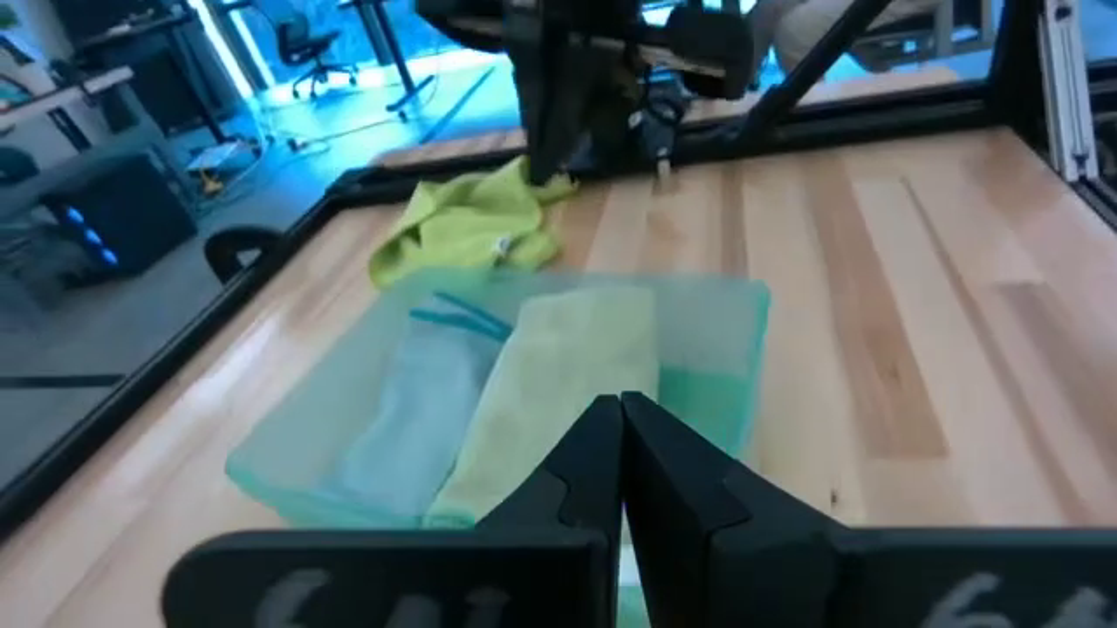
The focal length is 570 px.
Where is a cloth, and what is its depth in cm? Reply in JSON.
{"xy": [393, 468], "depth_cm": 34.3}
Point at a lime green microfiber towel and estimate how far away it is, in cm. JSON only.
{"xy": [472, 220], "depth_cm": 54.7}
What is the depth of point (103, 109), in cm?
312.9
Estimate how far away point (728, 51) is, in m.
0.259
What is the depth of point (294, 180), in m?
3.386
